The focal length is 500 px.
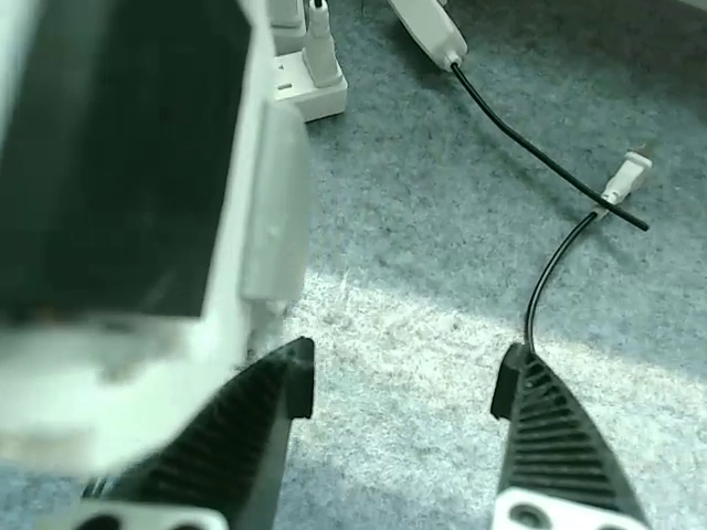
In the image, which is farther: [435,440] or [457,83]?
[457,83]

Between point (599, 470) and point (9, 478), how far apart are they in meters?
0.223

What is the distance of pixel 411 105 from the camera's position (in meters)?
0.304

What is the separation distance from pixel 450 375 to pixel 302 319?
7.4 centimetres

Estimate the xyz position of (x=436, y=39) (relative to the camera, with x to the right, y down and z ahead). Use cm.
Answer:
(4.4, -14.3, 31.5)

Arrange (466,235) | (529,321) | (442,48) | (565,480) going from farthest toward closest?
(442,48) → (466,235) → (529,321) → (565,480)

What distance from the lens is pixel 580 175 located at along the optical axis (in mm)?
286

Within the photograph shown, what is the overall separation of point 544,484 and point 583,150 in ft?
0.828

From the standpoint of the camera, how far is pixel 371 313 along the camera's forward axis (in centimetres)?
24.0

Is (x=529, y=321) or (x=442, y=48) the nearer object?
(x=529, y=321)

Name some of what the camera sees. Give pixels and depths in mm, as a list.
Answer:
- grey carpet [419, 242]: 260 mm

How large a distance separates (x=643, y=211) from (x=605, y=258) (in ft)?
0.137

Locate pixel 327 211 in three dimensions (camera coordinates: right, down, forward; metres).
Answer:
(-0.021, -0.029, 0.265)

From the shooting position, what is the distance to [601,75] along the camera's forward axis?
12.79 inches

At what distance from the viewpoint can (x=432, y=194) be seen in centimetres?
27.4

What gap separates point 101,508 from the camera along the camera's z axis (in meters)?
0.074

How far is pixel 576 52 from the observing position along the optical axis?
0.334m

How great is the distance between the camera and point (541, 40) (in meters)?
0.337
